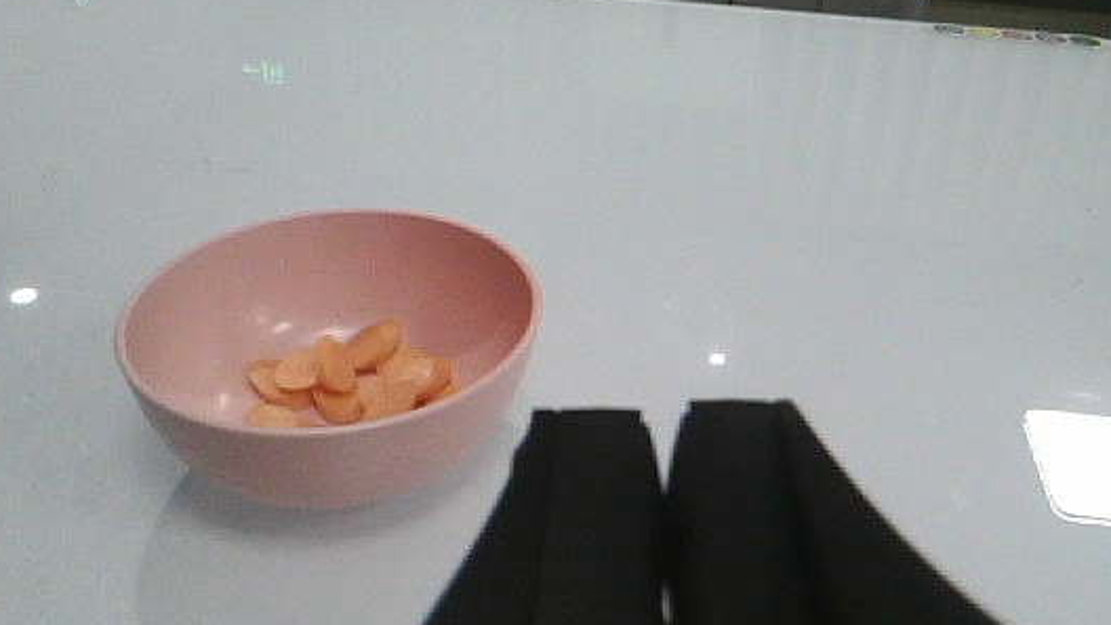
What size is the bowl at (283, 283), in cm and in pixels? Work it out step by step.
True size ~ 13.0 cm
Edges: (118, 358), (527, 358)
Size in the image = 527 - 118 = 409 px
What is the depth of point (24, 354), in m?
0.412
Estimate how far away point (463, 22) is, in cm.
83.1
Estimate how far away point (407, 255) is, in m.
0.421
